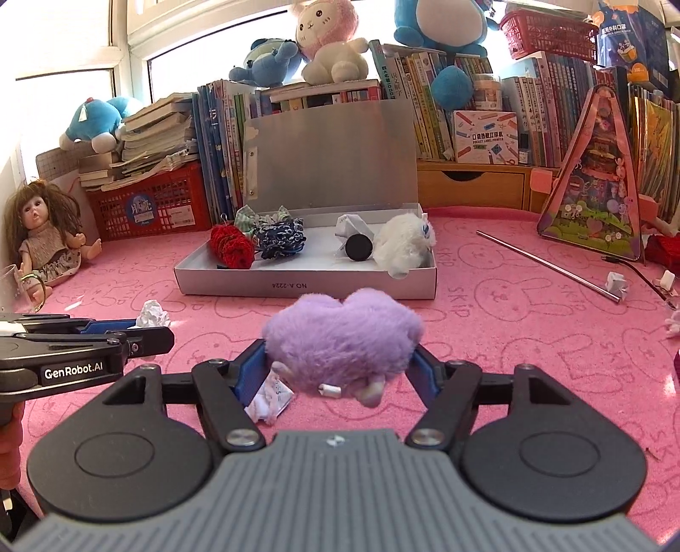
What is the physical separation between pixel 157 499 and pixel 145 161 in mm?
674

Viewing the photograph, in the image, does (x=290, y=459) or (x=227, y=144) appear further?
(x=227, y=144)

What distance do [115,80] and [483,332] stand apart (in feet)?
3.623

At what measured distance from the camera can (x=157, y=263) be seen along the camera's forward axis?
1.553 feet

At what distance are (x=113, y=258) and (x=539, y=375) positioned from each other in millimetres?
695

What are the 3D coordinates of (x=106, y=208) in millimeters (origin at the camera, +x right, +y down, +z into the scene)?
(-585, -156, 640)

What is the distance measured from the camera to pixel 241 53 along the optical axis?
66.1cm

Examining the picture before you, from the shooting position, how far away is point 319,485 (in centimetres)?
4.4

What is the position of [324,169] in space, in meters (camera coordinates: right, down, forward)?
(-0.020, -0.174, 0.533)

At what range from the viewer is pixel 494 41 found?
1.610 ft

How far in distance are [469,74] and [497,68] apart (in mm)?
101

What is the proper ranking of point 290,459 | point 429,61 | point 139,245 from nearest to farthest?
point 290,459 → point 429,61 → point 139,245

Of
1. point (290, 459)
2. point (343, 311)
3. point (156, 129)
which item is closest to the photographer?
point (290, 459)

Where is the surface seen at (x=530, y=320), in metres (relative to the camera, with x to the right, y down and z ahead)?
(0.180, 0.047, 0.252)

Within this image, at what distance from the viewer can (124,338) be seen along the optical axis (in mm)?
144

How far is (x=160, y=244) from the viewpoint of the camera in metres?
0.572

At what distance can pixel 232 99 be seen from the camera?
523mm

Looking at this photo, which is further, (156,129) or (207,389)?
(156,129)

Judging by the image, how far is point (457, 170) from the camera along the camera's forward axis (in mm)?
505

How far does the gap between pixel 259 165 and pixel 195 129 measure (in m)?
0.162

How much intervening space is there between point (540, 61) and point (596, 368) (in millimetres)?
529

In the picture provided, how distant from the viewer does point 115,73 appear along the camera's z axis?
0.651 m

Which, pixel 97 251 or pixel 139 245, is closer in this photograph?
pixel 97 251
